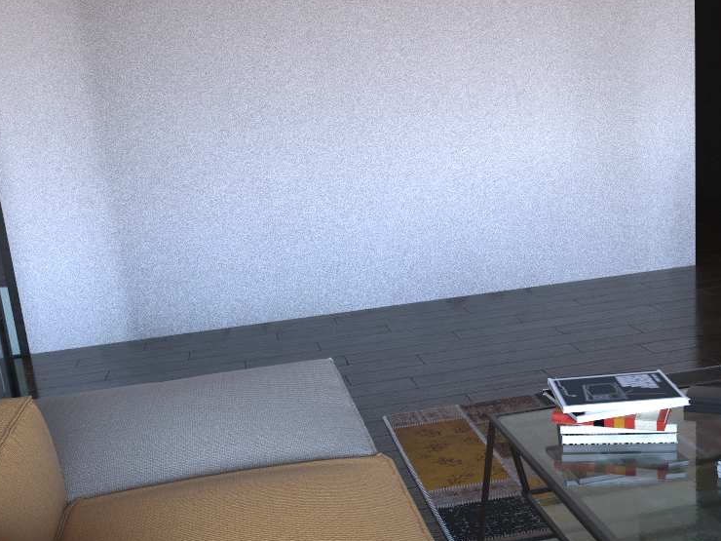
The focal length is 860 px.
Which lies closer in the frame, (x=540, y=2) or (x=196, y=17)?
(x=196, y=17)

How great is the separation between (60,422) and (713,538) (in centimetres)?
176

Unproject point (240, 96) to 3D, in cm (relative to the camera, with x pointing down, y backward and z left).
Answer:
(-94, -469, 65)

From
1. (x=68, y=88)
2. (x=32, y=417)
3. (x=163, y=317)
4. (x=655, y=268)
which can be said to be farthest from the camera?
(x=655, y=268)

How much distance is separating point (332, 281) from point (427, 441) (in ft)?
6.72

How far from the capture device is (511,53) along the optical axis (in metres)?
4.89

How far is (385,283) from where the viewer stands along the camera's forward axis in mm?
5013

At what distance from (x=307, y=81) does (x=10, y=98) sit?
155cm

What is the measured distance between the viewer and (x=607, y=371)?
3579mm

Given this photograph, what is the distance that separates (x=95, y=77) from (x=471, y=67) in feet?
6.65

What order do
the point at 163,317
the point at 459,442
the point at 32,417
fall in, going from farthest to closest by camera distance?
the point at 163,317 > the point at 459,442 > the point at 32,417

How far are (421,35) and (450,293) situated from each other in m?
1.46

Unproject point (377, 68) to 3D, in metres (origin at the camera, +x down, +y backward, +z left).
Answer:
(-1.10, -4.78, -0.09)

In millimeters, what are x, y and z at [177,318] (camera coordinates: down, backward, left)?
(270, -4845, 1030)

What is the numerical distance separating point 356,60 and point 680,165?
6.67 feet

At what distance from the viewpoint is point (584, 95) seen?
16.4 feet

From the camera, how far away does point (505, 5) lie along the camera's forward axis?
4841 mm

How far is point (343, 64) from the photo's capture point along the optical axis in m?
4.75

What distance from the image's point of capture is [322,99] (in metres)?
4.76

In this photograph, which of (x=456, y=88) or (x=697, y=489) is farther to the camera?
(x=456, y=88)

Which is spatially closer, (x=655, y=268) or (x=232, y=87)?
(x=232, y=87)

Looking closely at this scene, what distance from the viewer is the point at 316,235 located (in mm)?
4896

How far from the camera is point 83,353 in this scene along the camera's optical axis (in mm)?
4656
